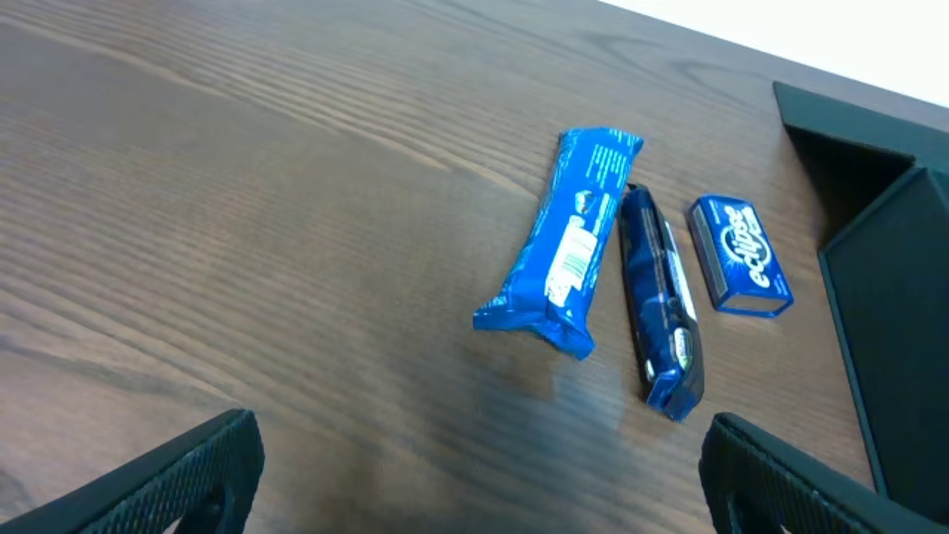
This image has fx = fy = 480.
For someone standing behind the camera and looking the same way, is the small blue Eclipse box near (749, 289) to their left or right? right
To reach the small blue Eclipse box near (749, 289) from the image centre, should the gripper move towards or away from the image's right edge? towards
